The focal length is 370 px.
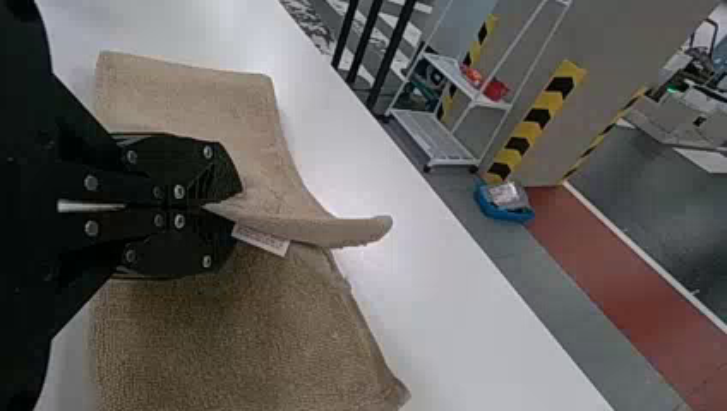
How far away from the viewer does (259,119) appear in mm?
415

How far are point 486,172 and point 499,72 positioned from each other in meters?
0.588

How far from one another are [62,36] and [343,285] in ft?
1.441

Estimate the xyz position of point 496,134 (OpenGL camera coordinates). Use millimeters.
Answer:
(760, 416, -2219)

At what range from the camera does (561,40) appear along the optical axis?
1869 millimetres

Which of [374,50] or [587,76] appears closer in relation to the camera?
[587,76]

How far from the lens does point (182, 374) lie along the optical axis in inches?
8.56

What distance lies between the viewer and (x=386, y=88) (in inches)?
111.17

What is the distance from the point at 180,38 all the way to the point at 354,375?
515 mm

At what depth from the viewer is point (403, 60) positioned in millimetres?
3327

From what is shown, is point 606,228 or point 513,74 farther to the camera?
point 606,228

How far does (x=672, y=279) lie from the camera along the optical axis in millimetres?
2249

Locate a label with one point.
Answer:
[261, 238]

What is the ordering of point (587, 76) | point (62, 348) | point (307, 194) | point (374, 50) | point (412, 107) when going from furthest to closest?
point (374, 50), point (412, 107), point (587, 76), point (307, 194), point (62, 348)

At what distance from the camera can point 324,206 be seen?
370mm

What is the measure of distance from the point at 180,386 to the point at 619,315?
2.112 m

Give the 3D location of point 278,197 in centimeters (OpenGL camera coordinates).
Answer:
(-8.0, 0.5, -32.9)

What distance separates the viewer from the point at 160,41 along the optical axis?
0.494m
